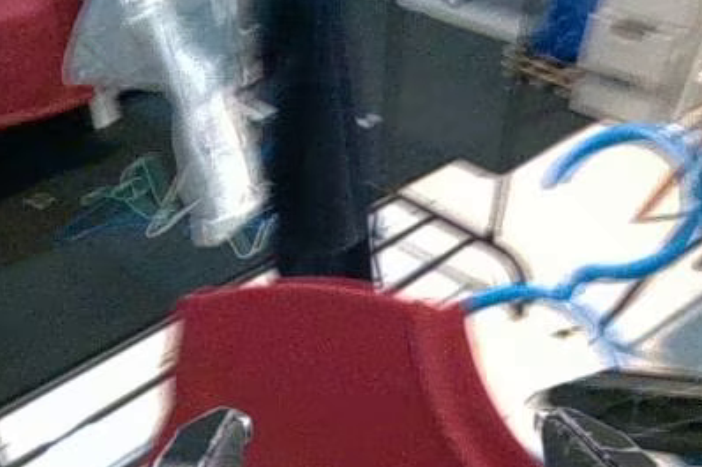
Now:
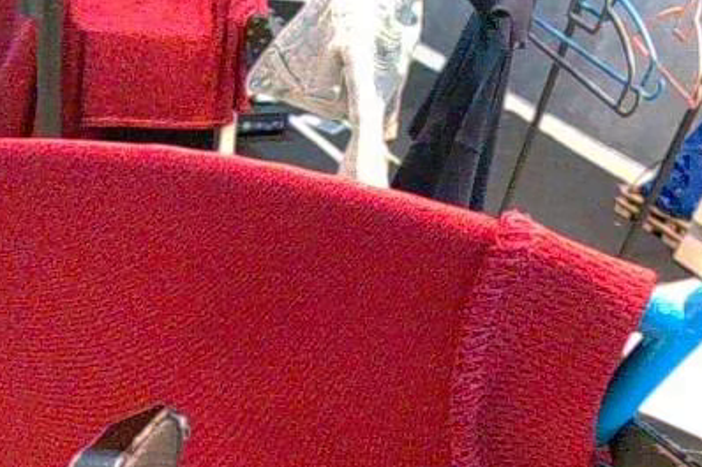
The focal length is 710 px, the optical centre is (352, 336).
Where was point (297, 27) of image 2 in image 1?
[99, 9]
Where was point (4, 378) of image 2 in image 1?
out of view
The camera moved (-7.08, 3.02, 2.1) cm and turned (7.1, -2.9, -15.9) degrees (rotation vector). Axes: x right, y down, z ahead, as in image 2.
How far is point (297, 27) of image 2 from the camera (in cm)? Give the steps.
Match in image 1: (99, 9)
Lens distortion: small
Without the rotation = (99, 9) rotated by (-7.1, 2.9, 15.9) degrees = (231, 66)
Shift in x = 231 - 297 = -66 px
Pixels from centre = 231 - 352 = -121 px
Depth = (focal length * move right - pixels from centre * move ahead) / shift = (710 * (-7.08) - (-121) * 2.1) / (-66) = (-5026.8 - (-254.1)) / (-66) = -4772.7 / (-66) = 72.3 cm
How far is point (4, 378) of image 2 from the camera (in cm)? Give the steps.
Match in image 1: out of view, so can't triangulate
Depth ~ 12.9 cm
